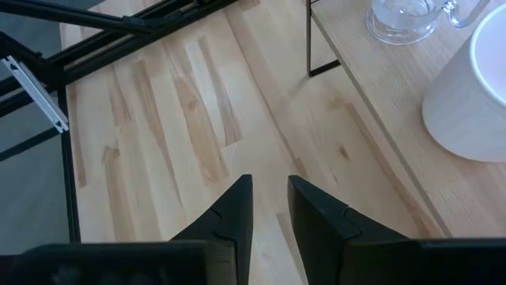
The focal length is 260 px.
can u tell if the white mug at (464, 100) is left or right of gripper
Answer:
right
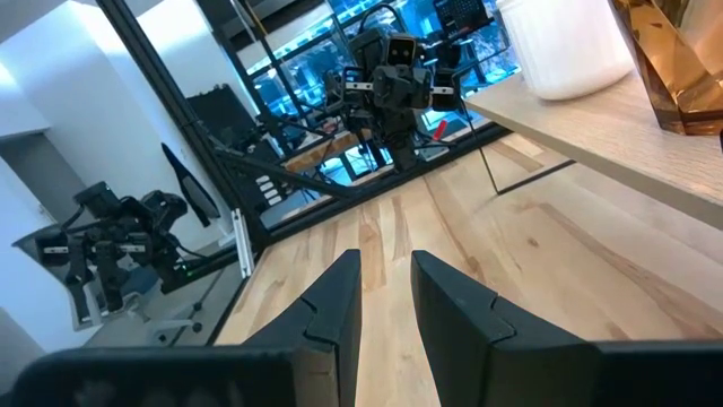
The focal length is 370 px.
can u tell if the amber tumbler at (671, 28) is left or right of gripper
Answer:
right
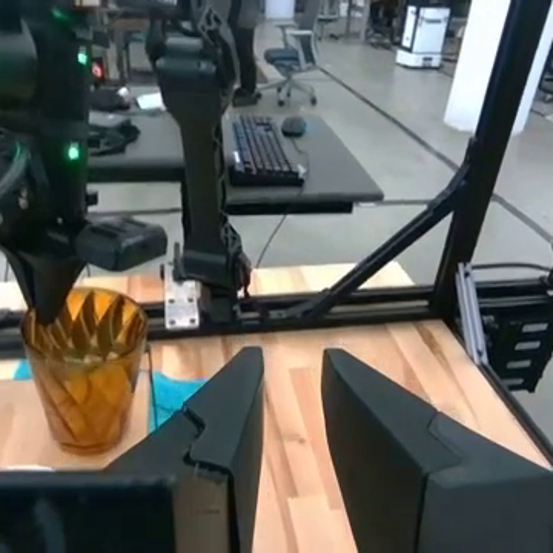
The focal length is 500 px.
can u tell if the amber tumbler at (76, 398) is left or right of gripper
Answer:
left
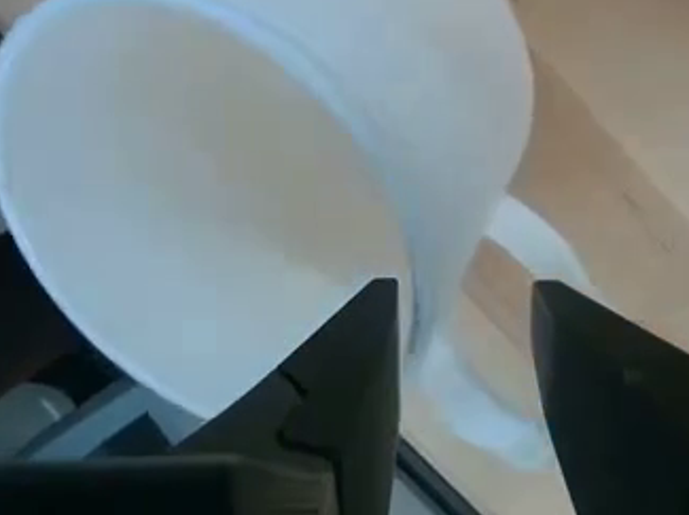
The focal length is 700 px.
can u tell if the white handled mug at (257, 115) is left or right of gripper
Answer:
left
